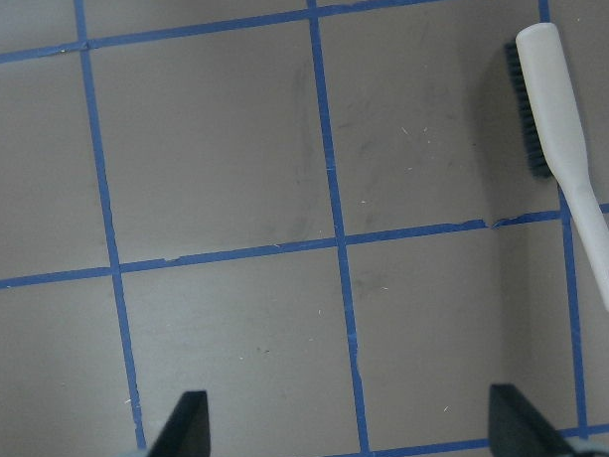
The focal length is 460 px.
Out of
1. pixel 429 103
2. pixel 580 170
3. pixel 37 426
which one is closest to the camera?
pixel 580 170

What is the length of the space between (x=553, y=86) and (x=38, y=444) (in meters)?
0.65

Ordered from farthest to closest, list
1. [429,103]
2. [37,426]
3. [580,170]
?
[37,426], [429,103], [580,170]

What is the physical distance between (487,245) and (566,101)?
156 mm

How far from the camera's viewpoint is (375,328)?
0.49m

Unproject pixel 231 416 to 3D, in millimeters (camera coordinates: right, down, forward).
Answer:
(-79, 206, 504)

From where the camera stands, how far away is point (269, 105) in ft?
1.58

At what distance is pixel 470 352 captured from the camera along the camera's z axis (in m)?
0.49

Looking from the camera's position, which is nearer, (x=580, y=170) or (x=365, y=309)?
(x=580, y=170)

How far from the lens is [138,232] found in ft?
1.62

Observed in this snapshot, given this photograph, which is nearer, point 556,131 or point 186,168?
point 556,131

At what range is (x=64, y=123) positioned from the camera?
1.601 feet

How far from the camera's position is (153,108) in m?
0.48

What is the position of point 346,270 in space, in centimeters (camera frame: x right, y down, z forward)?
(4.4, 4.5, 48.9)

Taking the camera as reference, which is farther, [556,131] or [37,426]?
[37,426]

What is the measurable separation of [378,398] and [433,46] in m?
0.38

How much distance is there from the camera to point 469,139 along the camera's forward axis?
0.48 meters

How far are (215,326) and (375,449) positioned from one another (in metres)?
0.22

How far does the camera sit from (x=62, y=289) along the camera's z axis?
1.642 feet

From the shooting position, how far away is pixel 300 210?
0.49 m

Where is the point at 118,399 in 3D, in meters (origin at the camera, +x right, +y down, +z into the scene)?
(-0.204, 0.188, 0.507)

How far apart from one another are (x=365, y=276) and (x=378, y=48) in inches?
9.33

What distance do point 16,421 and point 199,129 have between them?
383 mm
